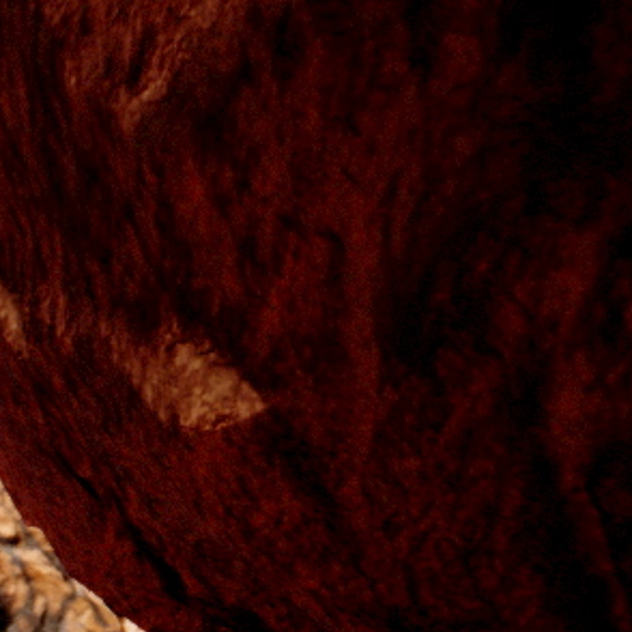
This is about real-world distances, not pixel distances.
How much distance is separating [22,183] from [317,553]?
2.93m

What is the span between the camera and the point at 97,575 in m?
6.48

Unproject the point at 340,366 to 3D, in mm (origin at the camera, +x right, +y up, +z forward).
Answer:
(114, -251, 3131)

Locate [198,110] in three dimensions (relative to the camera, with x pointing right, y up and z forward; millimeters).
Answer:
(-497, 837, 3233)

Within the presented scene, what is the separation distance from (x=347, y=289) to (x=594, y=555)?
1.61 m

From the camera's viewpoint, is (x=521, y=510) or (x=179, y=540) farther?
(x=179, y=540)

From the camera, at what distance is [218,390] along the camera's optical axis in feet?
11.4

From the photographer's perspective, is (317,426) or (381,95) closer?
(381,95)

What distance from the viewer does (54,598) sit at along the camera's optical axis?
24806mm

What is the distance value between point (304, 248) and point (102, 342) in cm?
168

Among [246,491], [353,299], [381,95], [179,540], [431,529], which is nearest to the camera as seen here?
[381,95]

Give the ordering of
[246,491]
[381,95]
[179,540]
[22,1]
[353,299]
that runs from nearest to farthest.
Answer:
[381,95], [353,299], [246,491], [22,1], [179,540]

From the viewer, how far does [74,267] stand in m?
4.31

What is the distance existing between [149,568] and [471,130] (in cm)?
447

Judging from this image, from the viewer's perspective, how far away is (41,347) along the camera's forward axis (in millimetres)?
4662

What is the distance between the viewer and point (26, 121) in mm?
4380

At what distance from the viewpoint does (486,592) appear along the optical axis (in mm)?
3247

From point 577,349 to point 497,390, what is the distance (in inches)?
15.8

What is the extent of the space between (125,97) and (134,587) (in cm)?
440

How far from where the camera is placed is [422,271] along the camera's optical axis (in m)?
2.81

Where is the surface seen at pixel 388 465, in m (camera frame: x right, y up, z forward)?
(0.34, -0.73, 3.20)

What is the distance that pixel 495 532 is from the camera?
3082mm

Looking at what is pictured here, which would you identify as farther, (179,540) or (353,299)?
(179,540)
